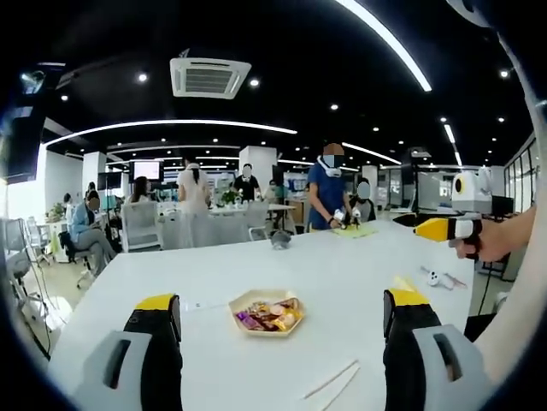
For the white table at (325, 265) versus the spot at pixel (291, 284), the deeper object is the white table at (325, 265).
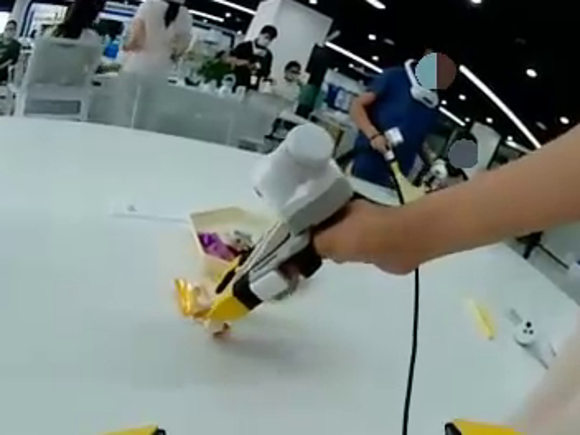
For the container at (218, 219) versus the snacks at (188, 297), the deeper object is the container.
